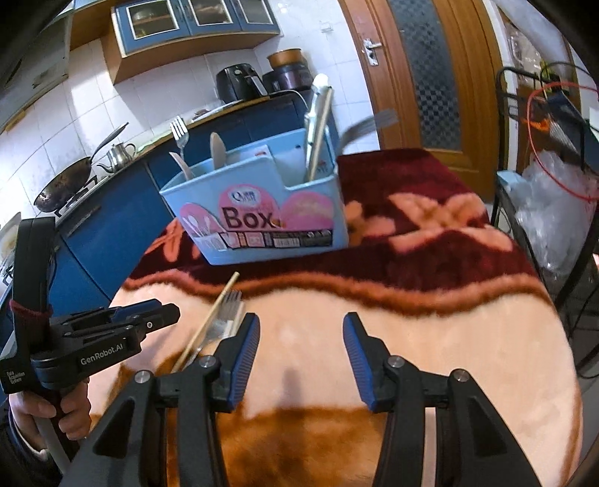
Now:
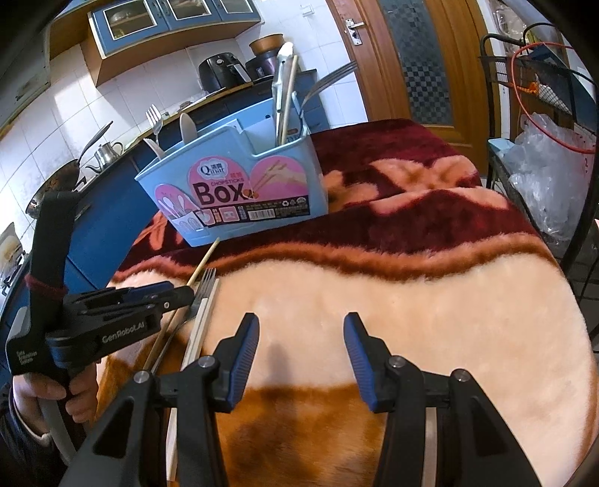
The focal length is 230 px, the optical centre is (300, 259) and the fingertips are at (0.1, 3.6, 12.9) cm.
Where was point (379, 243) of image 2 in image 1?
[397, 279]
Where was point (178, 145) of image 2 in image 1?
[207, 165]
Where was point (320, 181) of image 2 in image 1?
[344, 214]
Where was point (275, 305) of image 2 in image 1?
[301, 332]
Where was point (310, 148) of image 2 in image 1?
[338, 184]
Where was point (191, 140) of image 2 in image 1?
[223, 165]
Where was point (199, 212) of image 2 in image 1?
[225, 234]
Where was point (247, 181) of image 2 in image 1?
[277, 211]
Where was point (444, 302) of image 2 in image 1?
[452, 336]
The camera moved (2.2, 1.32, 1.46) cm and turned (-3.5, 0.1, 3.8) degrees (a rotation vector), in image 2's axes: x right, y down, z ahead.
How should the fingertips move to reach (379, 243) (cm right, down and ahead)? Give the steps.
Match in image 1: (397, 279)
Lens distortion: too large to triangulate
Depth by eye ≈ 16.8 cm
Right of the camera ≈ 6.1 cm
Down from the camera ≈ -1.3 cm
Offset = (right, down, depth) - fingertips = (6.1, -1.3, 16.8) - (0.1, 3.6, 12.9) = (6.0, -4.9, 3.9) cm
Between the fingers? no
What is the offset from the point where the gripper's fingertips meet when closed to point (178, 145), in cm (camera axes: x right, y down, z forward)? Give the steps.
Match in image 1: (207, 165)
Lens distortion: too large to triangulate
Depth by eye ≈ 22.2 cm
Right of the camera ≈ -14.5 cm
Down from the camera ≈ -13.7 cm
Offset = (right, down, depth) - fingertips = (-14.5, -13.7, 22.2) - (0.1, 3.6, 12.9) = (-14.6, -17.3, 9.3) cm
Between the fingers? no
